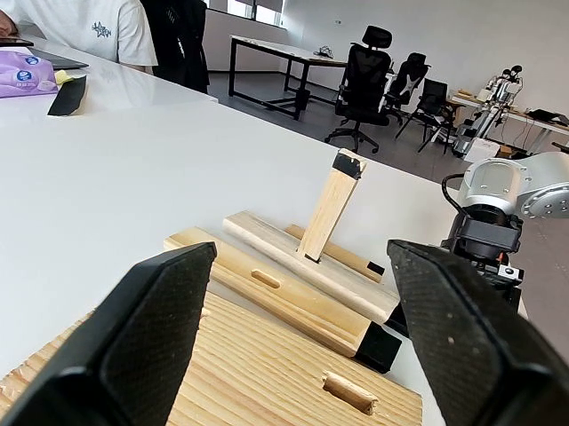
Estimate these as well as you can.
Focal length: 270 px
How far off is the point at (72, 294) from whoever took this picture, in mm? 231 mm.
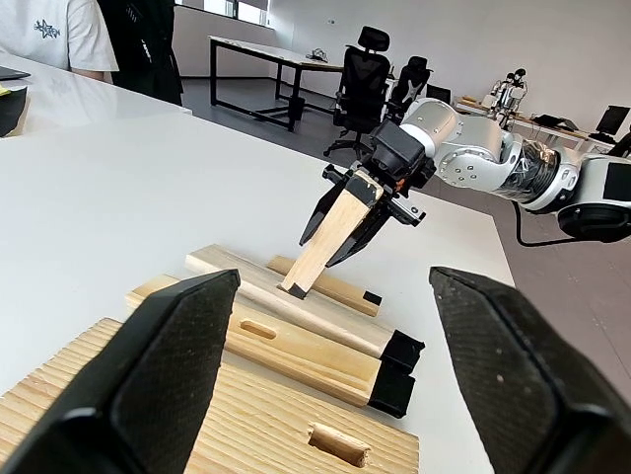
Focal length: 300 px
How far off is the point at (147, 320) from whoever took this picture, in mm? 62 mm.
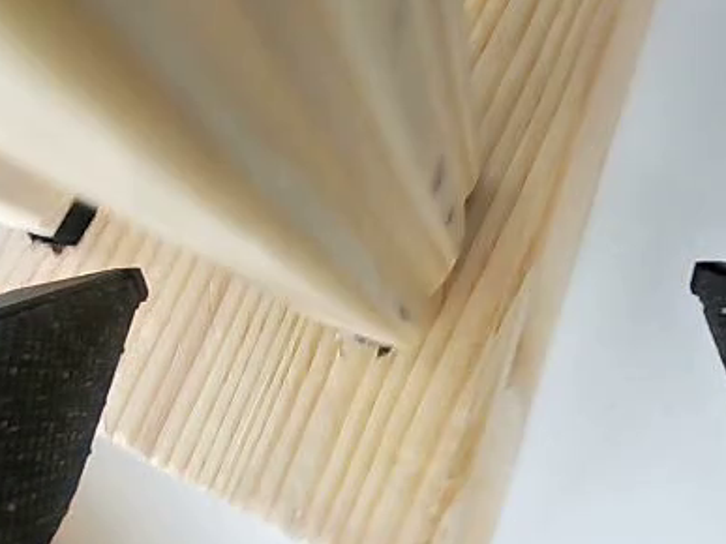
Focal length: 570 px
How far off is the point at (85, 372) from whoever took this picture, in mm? 84 mm.
